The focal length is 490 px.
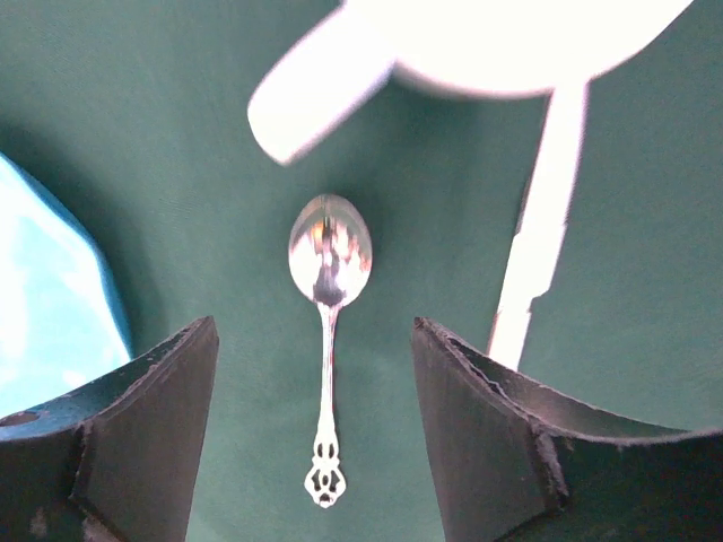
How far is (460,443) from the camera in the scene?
101mm

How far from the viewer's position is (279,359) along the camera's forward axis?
9.10 inches

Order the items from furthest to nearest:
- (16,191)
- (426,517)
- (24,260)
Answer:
(426,517)
(24,260)
(16,191)

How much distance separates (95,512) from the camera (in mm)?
65

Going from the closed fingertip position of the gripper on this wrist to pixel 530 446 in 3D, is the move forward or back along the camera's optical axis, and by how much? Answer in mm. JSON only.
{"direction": "back", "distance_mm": 80}

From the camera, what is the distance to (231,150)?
20.1cm

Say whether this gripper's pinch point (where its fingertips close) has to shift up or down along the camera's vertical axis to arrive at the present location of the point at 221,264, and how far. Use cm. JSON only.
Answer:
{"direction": "up", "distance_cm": 2.0}

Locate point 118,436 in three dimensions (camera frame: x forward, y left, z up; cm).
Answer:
(7.2, 3.8, -2.6)

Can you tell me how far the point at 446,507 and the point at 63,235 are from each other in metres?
0.176

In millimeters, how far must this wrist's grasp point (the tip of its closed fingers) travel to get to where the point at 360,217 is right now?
69

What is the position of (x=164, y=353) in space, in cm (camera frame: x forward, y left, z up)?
(10.6, 4.4, -1.9)

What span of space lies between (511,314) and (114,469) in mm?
185

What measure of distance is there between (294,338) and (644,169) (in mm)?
163

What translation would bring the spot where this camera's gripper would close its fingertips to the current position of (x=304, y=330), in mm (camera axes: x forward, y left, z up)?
(78, 12, -10)

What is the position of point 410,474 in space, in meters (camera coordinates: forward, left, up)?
(0.252, -0.025, -0.104)

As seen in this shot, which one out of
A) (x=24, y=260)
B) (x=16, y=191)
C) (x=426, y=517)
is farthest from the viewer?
(x=426, y=517)

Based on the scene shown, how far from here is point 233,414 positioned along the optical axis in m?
0.240

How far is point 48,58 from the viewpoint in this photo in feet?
0.619

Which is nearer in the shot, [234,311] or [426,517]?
[234,311]

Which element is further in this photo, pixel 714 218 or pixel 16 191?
pixel 714 218

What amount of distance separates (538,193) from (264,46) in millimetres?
125

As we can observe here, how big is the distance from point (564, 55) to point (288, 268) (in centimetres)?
13.9

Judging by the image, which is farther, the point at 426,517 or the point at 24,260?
the point at 426,517

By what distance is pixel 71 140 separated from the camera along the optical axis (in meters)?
0.199

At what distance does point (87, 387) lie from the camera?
0.088m

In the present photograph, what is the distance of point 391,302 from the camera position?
0.222 m

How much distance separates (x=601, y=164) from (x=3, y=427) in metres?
0.213
